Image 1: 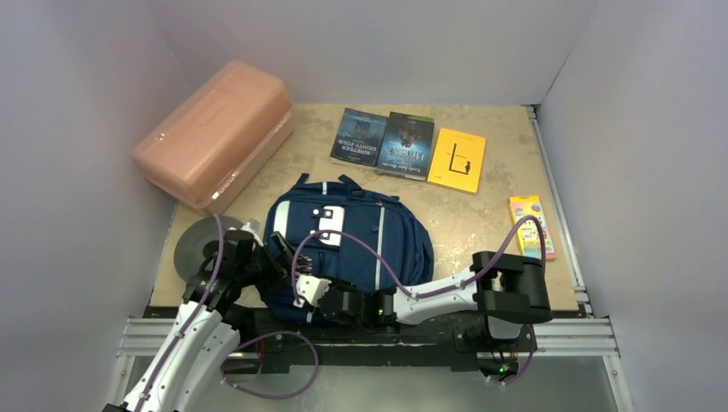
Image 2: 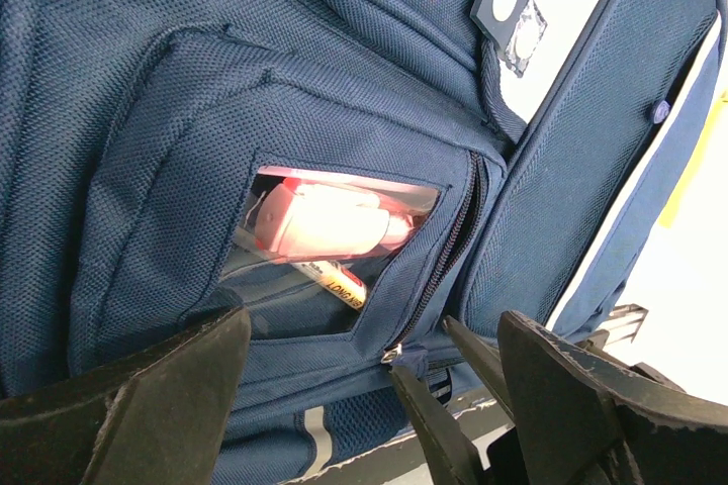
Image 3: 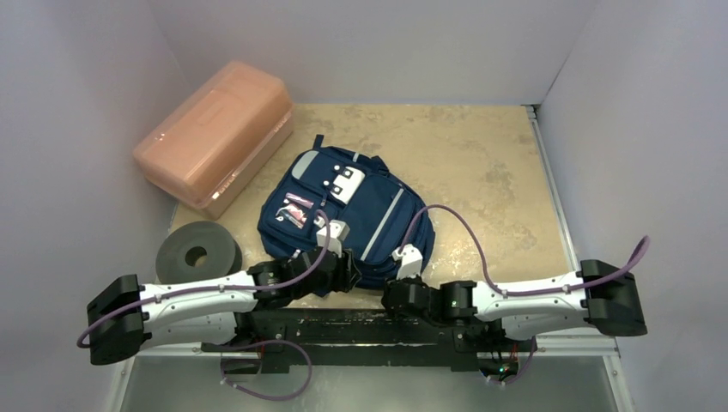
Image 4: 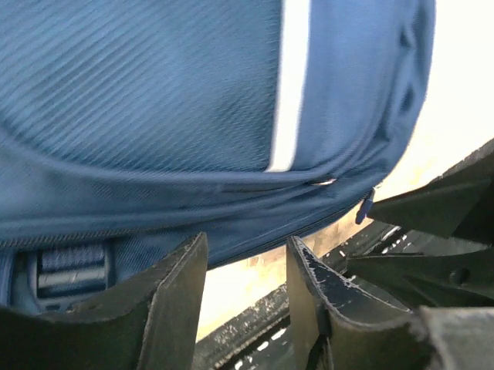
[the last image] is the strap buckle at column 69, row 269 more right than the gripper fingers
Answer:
Nope.
